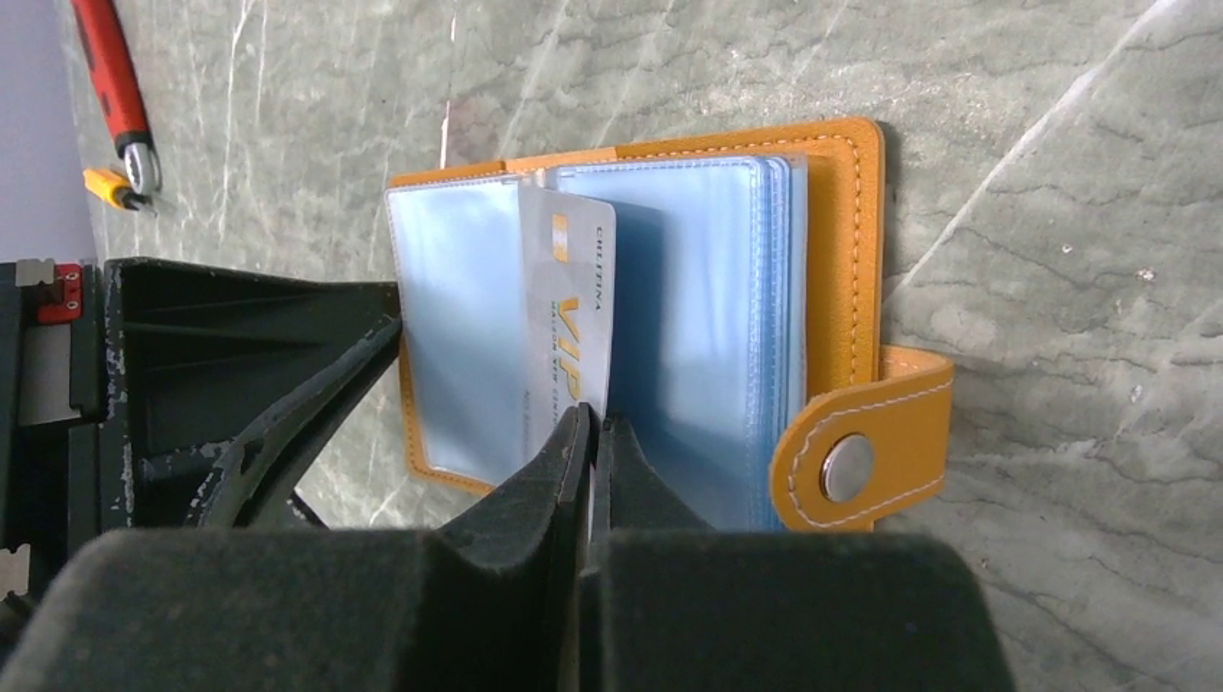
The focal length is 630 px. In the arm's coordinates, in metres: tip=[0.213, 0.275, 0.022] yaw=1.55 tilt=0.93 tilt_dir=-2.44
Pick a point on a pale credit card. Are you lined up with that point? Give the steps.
Pale credit card: at (567, 219)
Spot straight below the gripper: (639, 406)
Offset right in the picture ~ -0.007 m
Offset up in the picture ~ 0.047 m
Picture right, in the arm's axes = (cos(yaw), sin(yaw)) = (cos(1.55), sin(1.55)) = (0.021, 1.000)
Picture up, in the arm's axes = (-sin(yaw), cos(yaw)) = (-1.000, 0.021)
Move = offset right * picture right + offset up * picture up = -0.007 * (0.021, 1.000) + 0.047 * (-1.000, 0.021) = (-0.047, -0.006) m
New position = tip + move = (0.213, 0.275) + (-0.047, -0.006) = (0.166, 0.269) m
Distance to move = sqrt((-0.047)**2 + (-0.006)**2) = 0.047 m
Lined up (within 0.02 m)? 0.047 >= 0.02, so no
